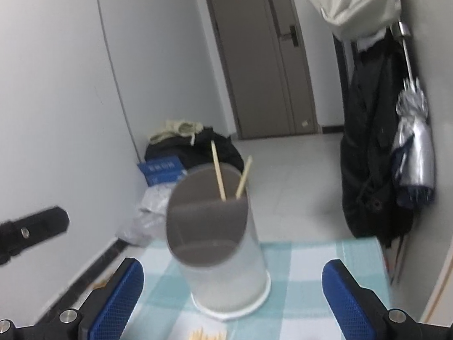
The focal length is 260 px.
silver umbrella (x, y) ... (415, 147)
frosted white utensil holder (x, y) ... (228, 278)
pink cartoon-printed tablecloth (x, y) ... not visible
